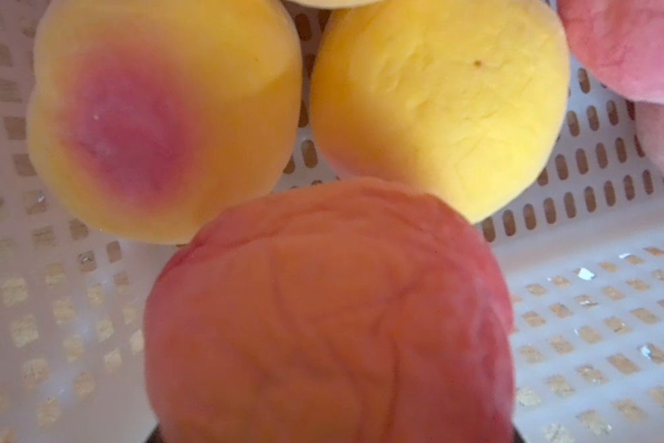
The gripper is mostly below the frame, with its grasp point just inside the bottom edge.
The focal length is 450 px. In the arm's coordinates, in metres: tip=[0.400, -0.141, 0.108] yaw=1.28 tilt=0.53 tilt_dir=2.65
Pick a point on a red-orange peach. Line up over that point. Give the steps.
Red-orange peach: at (330, 372)
Where the gripper would land: (318, 423)
Offset right in the picture ≈ -0.001 m
Offset up in the picture ≈ 0.022 m
Picture right, in the arm's axes = (cos(yaw), sin(yaw)) = (cos(1.28), sin(1.28)) = (0.287, 0.958)
Picture up, in the arm's axes = (-sin(yaw), cos(yaw)) = (-0.958, 0.287)
Move = offset right * picture right + offset up * picture up = -0.001 * (0.287, 0.958) + 0.022 * (-0.958, 0.287) = (-0.021, 0.005) m
Target = tip + move = (0.400, -0.141) + (-0.021, 0.005) = (0.379, -0.136) m
Length of the move = sqrt((-0.021)^2 + 0.005^2) = 0.022 m
Lined up to begin with (within 0.02 m)? 0.022 >= 0.02, so no
